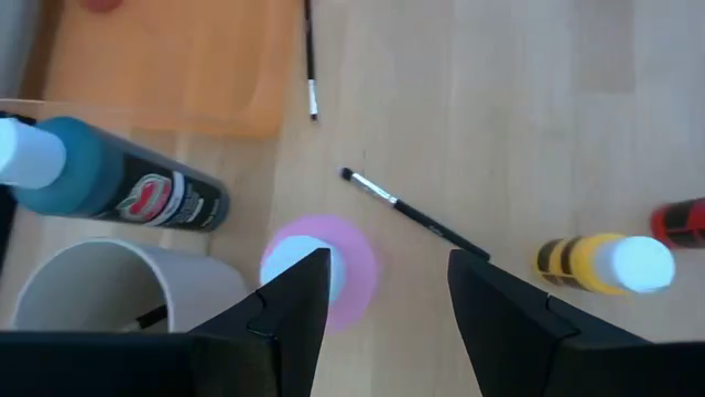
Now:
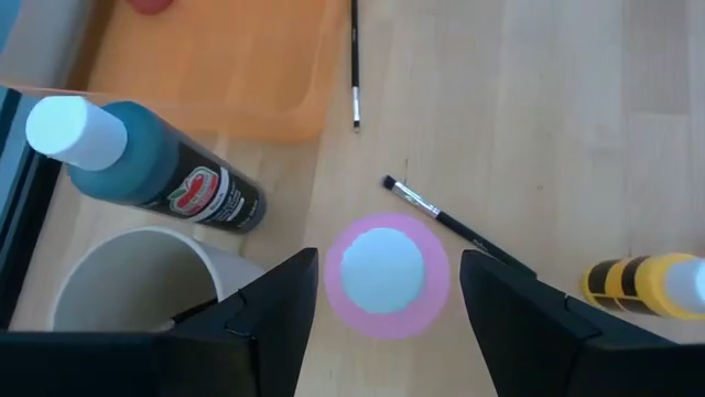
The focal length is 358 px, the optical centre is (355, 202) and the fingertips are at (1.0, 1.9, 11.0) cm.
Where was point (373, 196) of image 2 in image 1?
[334, 187]
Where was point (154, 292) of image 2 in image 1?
[114, 297]
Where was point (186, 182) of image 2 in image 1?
[135, 191]
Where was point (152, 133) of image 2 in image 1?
[92, 148]
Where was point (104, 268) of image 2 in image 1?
[58, 279]
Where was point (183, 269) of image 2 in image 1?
[135, 276]
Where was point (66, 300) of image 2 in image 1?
[23, 311]
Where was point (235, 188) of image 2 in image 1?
[191, 190]
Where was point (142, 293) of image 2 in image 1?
[101, 299]
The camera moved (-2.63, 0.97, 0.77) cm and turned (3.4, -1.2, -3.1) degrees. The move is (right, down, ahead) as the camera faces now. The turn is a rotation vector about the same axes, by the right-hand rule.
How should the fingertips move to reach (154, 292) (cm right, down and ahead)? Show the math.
In image 1: (114, 297)
Lens distortion: small
Corrected for the turn = (114, 297) rotated by (-3.4, 1.2, 3.1) degrees = (116, 305)
Shift in x = 116 - 154 = -38 px
Pixels from centre = 116 - 355 = -239 px
Depth = (focal length × move right - pixels from centre × move ahead) / shift = (358 × (-2.63) - (-239) × 0.77) / (-38) = (-941.54 - (-184.03)) / (-38) = -757.51 / (-38) = 19.9 cm
Right of the camera ≈ -11.3 cm
Down from the camera ≈ 5.1 cm
Offset = (right, down, depth) - fingertips = (-11.3, 5.1, 19.9) - (1.0, 1.9, 11.0) = (-12.3, 3.2, 8.9) cm
If I closed now, would that point be between the fingertips? no
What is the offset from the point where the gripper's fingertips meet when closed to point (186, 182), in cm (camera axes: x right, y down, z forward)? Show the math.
In image 1: (135, 191)
Lens distortion: small
Corrected for the turn = (135, 191) rotated by (-3.4, 1.2, 3.1) degrees = (146, 201)
Shift in x = 146 - 186 = -40 px
Pixels from centre = 146 - 355 = -209 px
Depth = (focal length × move right - pixels from centre × move ahead) / shift = (358 × (-2.63) - (-209) × 0.77) / (-40) = (-941.54 - (-160.93)) / (-40) = -780.61 / (-40) = 19.5 cm
Right of the camera = (x - centre x) × depth / focal length = (186 - 355) × 19.5 / 358 = -9.2 cm
Down from the camera = (y - centre y) × depth / focal length = (182 - 202) × 19.5 / 358 = -1.1 cm
Offset = (right, down, depth) - fingertips = (-9.2, -1.1, 19.5) - (1.0, 1.9, 11.0) = (-10.2, -3.0, 8.5) cm
If I closed now, would that point be between the fingertips? no
